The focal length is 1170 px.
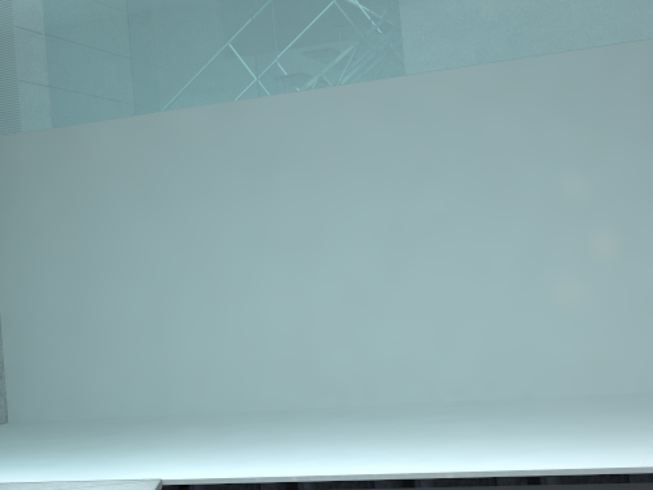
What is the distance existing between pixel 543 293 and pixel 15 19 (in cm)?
331

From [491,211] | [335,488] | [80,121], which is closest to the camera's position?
[335,488]

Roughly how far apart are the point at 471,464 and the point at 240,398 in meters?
2.94

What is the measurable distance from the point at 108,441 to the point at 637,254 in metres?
3.13

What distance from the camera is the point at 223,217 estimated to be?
7.46 m

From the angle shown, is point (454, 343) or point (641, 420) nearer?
point (641, 420)

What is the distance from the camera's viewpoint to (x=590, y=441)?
16.4 ft

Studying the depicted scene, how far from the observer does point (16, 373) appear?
315 inches

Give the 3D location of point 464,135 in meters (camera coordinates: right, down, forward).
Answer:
(0.82, -0.65, 6.91)

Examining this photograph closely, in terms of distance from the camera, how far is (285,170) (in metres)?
7.31

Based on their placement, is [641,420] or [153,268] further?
[153,268]

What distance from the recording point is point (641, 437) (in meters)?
4.99

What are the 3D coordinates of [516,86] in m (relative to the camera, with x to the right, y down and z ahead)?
(1.11, -0.93, 6.80)

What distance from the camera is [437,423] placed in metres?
6.03

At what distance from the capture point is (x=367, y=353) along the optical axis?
7.13 metres

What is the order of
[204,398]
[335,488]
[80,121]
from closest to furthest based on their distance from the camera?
1. [335,488]
2. [80,121]
3. [204,398]

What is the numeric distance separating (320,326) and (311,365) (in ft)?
0.83

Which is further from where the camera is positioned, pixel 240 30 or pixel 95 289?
pixel 95 289

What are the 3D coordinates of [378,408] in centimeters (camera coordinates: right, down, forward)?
(31, 96, 691)

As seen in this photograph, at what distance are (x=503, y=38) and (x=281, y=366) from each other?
3362 mm

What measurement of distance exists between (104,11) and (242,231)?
2512 millimetres

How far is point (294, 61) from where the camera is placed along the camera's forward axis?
190 inches

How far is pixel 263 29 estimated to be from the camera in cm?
486
